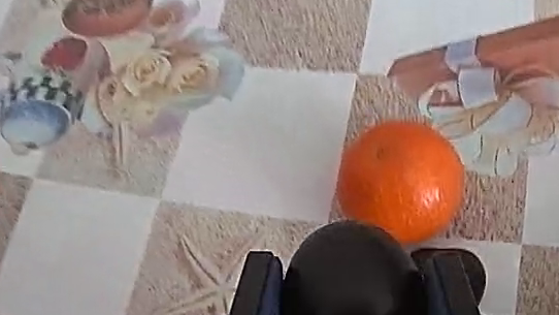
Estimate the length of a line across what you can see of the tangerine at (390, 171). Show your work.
True size ≈ 3.8 cm
Edges: (345, 150), (459, 205)
Size in pixels = √((459 - 345)² + (205 - 150)²) = 127 px
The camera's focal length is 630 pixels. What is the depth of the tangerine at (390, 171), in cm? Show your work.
Distance from the camera = focal length × true size / size in pixels = 630 × 3.8 / 127 = 18.9 cm
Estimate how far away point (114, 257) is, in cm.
22.1
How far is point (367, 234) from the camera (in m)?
0.117
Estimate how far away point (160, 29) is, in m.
0.273
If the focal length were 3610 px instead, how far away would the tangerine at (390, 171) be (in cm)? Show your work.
Distance from the camera = focal length × true size / size in pixels = 3610 × 3.8 / 127 = 108.0 cm
